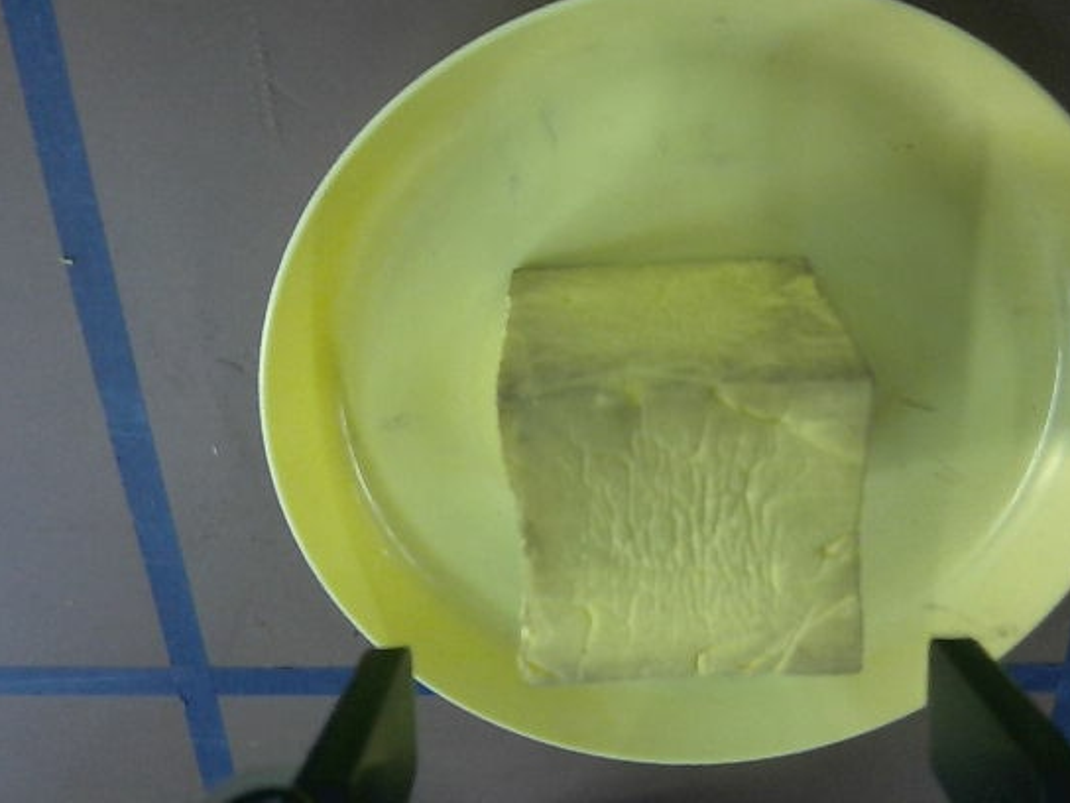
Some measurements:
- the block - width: 2.3 inches
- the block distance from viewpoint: 5.8 inches
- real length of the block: 3.2 inches
